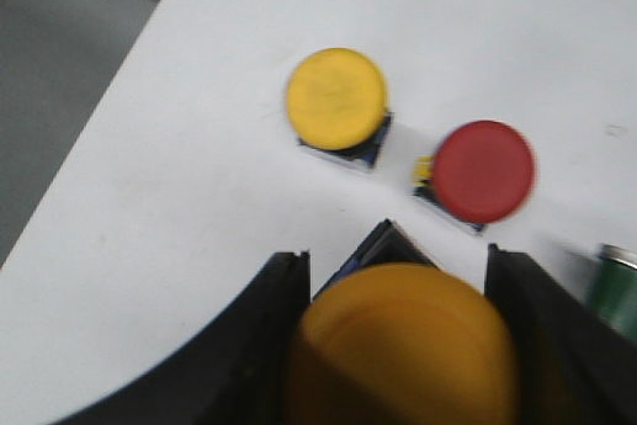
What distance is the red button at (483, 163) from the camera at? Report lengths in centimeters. roughly 21.5 cm
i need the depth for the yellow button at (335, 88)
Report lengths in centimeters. roughly 21.8 cm
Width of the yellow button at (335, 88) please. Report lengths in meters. roughly 0.036 m
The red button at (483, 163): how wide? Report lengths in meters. roughly 0.037 m
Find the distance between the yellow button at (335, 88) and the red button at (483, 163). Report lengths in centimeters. roughly 6.0 cm
